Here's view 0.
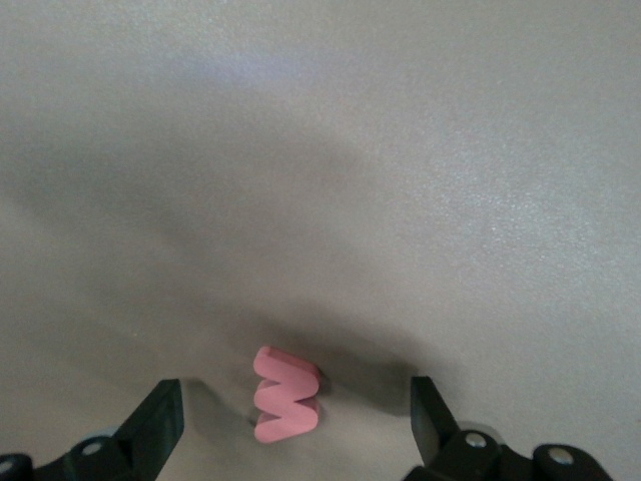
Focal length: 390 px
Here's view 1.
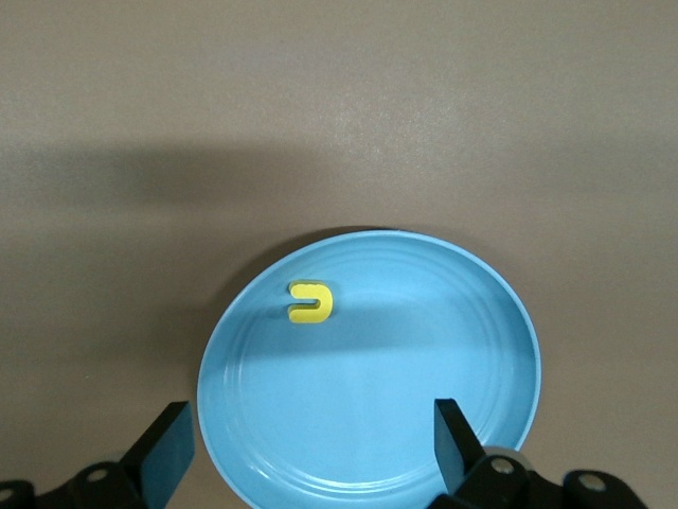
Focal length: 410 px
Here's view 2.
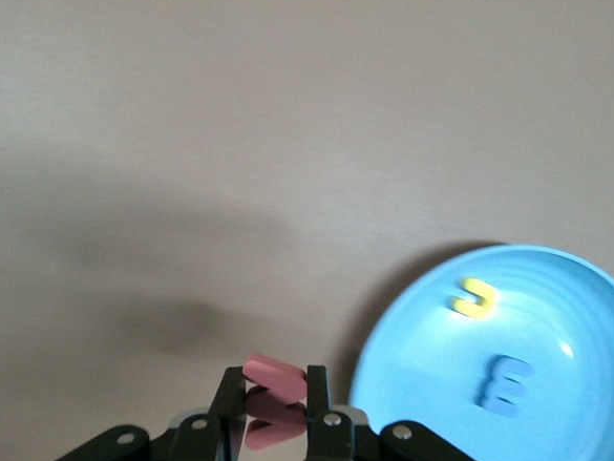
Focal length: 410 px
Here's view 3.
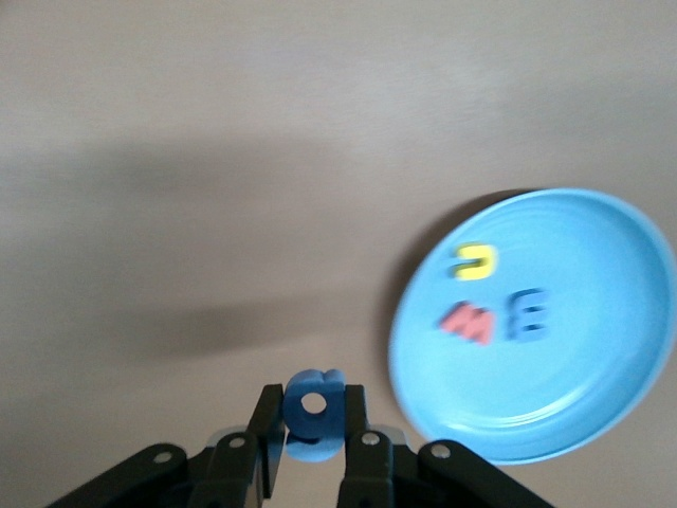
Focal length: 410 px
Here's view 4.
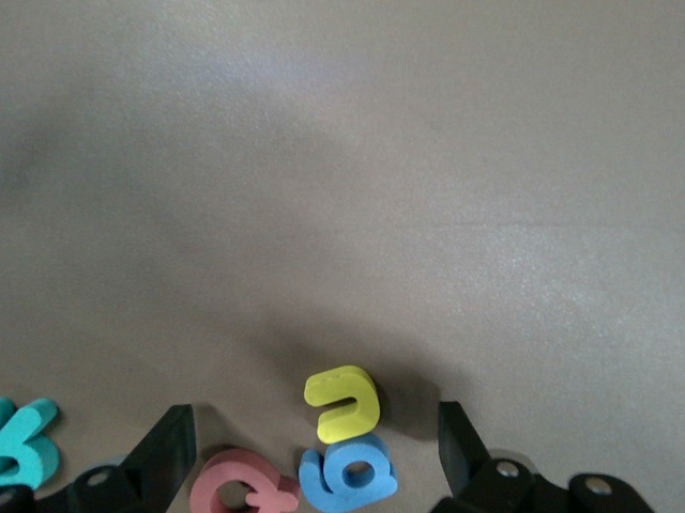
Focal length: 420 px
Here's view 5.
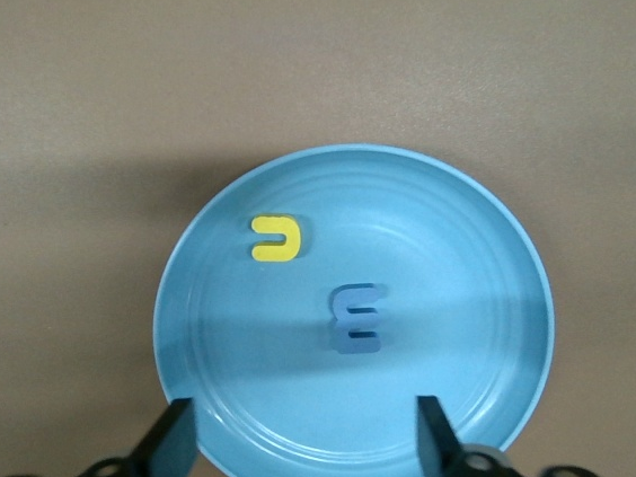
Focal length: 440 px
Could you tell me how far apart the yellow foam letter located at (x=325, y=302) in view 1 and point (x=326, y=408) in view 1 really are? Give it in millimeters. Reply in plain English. The vector from the yellow foam letter located at (x=325, y=302) in view 1 to point (x=326, y=408) in view 1 has a length of 72 mm.
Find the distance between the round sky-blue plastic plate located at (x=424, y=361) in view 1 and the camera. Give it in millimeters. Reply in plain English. The round sky-blue plastic plate located at (x=424, y=361) in view 1 has a depth from the camera of 251 mm.
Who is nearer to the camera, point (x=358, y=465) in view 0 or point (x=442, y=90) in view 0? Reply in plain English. Comparing point (x=358, y=465) in view 0 with point (x=442, y=90) in view 0, the nearer to the camera is point (x=442, y=90) in view 0.
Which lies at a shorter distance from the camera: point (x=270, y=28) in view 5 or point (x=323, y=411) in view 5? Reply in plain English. Between point (x=270, y=28) in view 5 and point (x=323, y=411) in view 5, the one that comes first in depth is point (x=270, y=28) in view 5.
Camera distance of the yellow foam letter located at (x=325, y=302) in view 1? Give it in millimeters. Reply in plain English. The estimated depth of the yellow foam letter located at (x=325, y=302) in view 1 from the camera is 229 mm.
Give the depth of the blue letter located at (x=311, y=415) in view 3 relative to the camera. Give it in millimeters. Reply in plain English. The blue letter located at (x=311, y=415) in view 3 has a depth from the camera of 148 mm.
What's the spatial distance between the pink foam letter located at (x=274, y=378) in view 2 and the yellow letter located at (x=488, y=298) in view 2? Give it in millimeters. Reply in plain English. From the pink foam letter located at (x=274, y=378) in view 2 to the yellow letter located at (x=488, y=298) in view 2 it is 161 mm.
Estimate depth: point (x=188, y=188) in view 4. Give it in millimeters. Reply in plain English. By my estimate, point (x=188, y=188) in view 4 is 146 mm from the camera.
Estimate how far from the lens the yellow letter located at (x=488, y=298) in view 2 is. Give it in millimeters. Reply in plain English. The camera sees the yellow letter located at (x=488, y=298) in view 2 at a depth of 249 mm.
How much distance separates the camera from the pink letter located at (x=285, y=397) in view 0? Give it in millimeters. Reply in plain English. Looking through the camera, the pink letter located at (x=285, y=397) in view 0 is about 143 mm away.
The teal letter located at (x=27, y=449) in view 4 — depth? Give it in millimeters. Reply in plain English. The camera sees the teal letter located at (x=27, y=449) in view 4 at a depth of 149 mm.
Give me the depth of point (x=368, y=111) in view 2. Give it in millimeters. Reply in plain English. The distance from the camera to point (x=368, y=111) in view 2 is 250 mm.
